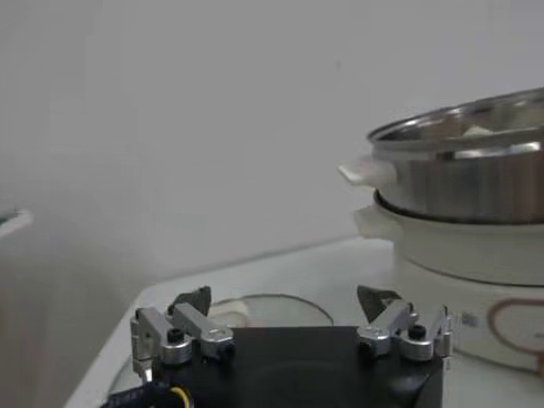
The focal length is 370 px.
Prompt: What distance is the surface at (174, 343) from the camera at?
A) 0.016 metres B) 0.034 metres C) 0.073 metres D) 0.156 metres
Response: D)

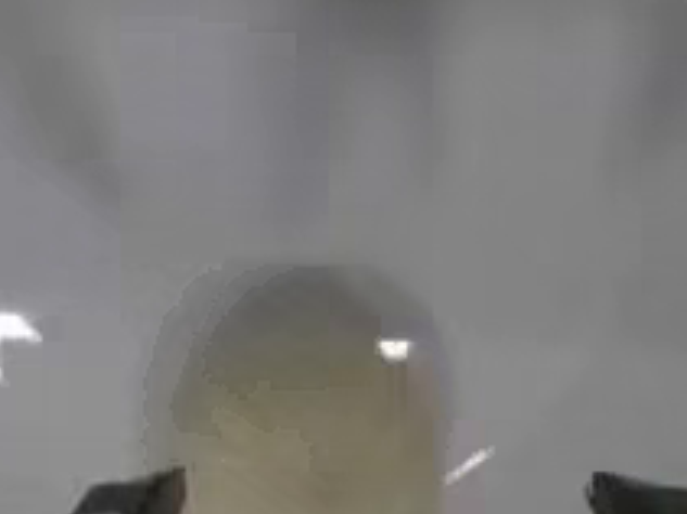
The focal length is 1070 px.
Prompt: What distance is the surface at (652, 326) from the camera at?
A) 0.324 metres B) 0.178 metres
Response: A)

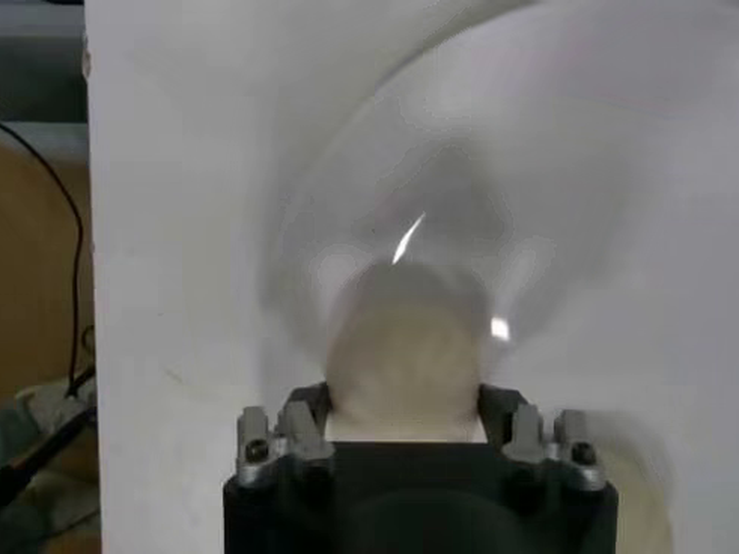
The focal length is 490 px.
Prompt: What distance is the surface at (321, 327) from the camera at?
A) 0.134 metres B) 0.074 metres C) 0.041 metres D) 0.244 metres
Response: D)

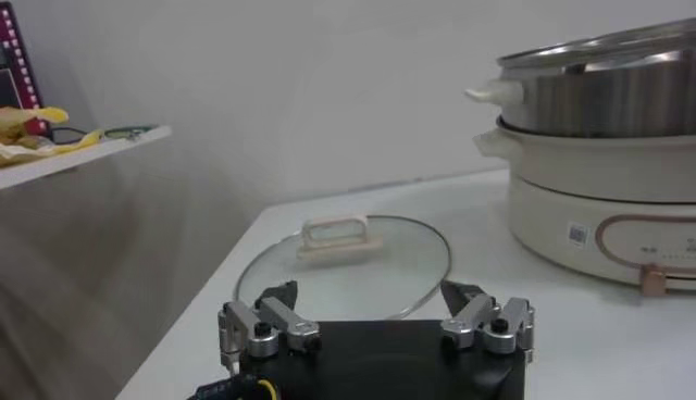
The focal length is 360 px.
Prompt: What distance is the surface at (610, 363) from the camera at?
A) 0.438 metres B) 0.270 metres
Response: B)

